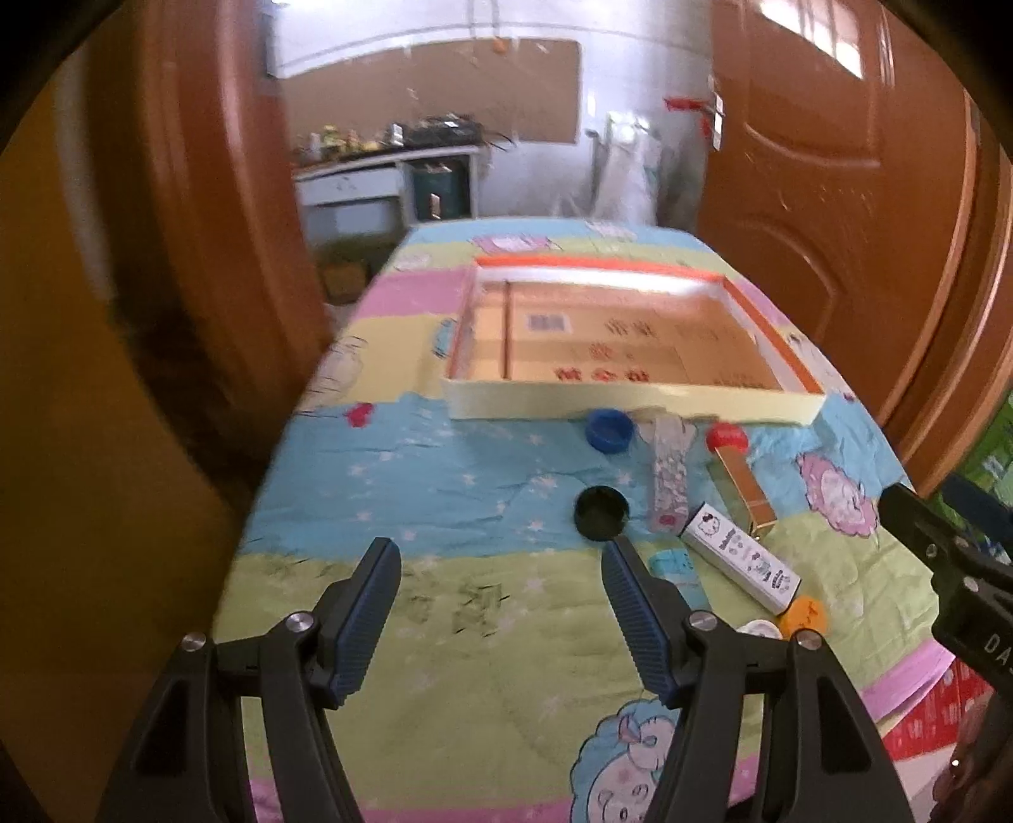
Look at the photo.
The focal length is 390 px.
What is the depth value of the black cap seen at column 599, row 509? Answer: about 20 centimeters
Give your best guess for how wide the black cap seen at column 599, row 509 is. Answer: about 3 centimeters
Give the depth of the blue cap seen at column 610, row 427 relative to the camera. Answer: about 24 centimeters
